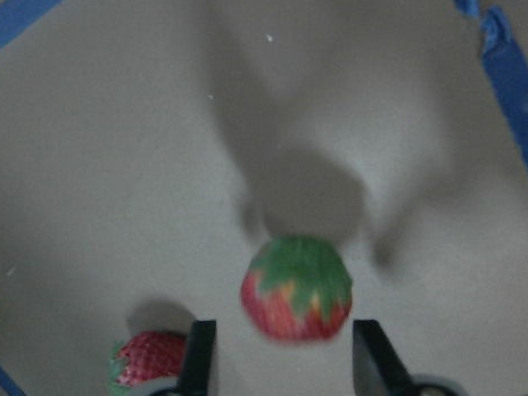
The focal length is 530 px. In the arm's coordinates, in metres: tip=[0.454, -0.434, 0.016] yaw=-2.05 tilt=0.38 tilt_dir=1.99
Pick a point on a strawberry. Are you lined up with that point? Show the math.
Strawberry: pixel (296, 285)
Where the gripper would land: (296, 302)
Gap right in the picture ≈ 0.004 m
Gap up in the picture ≈ 0.027 m
Picture right, in the arm's axes = (cos(yaw), sin(yaw)) = (cos(-2.05), sin(-2.05)) = (-0.461, -0.887)
Picture up, in the arm's axes = (-sin(yaw), cos(yaw)) = (0.887, -0.461)
Move = gap right · picture right + gap up · picture up = 0.004 · (-0.461, -0.887) + 0.027 · (0.887, -0.461) = (0.022, -0.016) m
Target = tip + move = (0.454, -0.434) + (0.022, -0.016) = (0.476, -0.450) m
Length of the move = √(0.022² + (-0.016)²) = 0.027 m
Lined up (within 0.02 m)? 0.027 ≥ 0.02, so no
